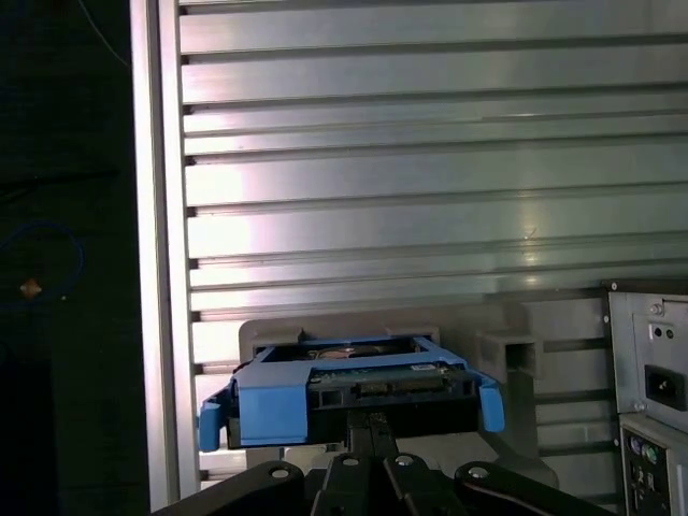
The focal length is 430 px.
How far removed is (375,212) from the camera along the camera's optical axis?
0.324 metres

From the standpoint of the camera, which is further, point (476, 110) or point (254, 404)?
point (476, 110)

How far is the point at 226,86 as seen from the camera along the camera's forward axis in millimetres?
325

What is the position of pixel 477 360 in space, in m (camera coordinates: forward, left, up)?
(0.314, -0.099, -0.073)

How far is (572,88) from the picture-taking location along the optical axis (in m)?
0.331

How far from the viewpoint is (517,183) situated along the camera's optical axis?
0.328 metres

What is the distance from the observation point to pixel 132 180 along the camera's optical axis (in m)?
1.116

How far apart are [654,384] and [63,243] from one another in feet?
4.120

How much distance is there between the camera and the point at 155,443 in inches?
12.40

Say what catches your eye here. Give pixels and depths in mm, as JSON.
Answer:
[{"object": "disk", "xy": [356, 386], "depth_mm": 169}]

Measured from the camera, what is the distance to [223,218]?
0.322 metres

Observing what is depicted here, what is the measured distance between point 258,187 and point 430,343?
171 mm

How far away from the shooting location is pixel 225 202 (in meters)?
0.323

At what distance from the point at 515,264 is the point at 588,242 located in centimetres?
6.1

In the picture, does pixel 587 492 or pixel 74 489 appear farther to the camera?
pixel 74 489

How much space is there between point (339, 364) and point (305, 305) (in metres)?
0.120

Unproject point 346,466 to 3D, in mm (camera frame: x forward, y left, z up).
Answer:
(107, -1, -51)

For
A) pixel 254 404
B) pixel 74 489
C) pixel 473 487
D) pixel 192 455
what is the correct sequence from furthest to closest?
pixel 74 489
pixel 192 455
pixel 254 404
pixel 473 487
